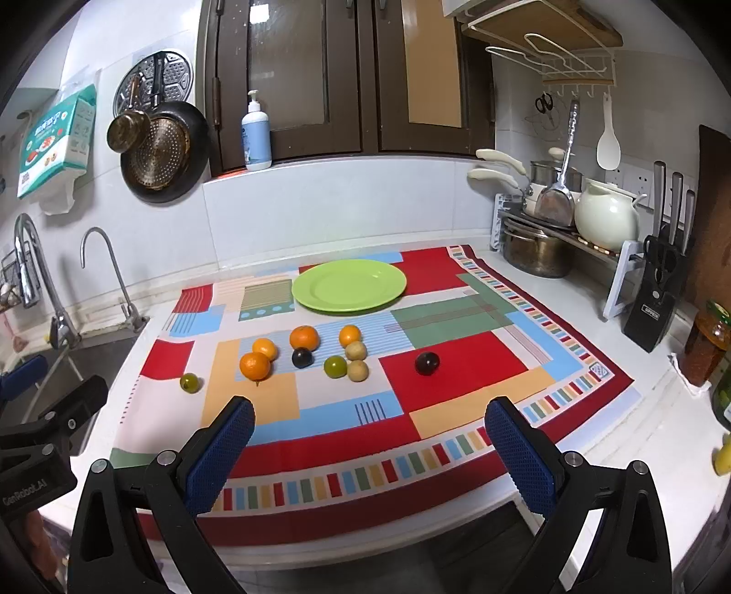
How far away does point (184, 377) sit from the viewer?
30.6 cm

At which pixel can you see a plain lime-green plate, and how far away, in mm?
[349, 285], 547 mm

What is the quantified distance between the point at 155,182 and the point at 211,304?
29.0 centimetres

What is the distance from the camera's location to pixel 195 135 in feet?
1.25

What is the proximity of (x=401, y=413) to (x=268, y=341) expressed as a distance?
201mm

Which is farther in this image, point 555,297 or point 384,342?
point 555,297

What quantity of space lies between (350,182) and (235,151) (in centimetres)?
27.9

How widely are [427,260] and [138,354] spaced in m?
0.64

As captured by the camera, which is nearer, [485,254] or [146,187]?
[146,187]

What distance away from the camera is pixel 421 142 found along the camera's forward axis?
1.987 feet

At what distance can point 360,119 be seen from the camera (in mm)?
545

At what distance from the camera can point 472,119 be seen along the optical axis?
59.5 cm

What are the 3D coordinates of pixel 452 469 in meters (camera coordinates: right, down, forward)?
(0.077, 0.145, 0.226)

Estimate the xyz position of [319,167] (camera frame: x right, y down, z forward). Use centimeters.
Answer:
(-10.5, -30.7, 52.5)

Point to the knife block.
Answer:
(651,311)

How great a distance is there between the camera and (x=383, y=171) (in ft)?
1.85

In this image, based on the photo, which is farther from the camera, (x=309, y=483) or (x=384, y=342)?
(x=384, y=342)

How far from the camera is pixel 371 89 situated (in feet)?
1.66

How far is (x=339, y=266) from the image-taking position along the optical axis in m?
0.60
